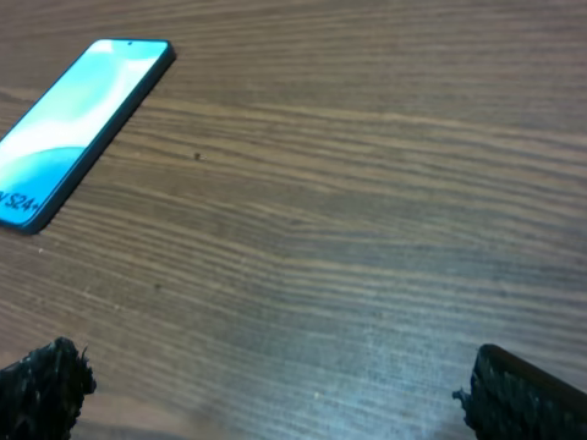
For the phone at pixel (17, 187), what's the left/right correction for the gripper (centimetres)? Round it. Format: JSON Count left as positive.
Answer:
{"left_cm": 15}
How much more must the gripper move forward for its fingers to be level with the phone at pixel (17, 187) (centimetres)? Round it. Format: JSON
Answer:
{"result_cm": 14}
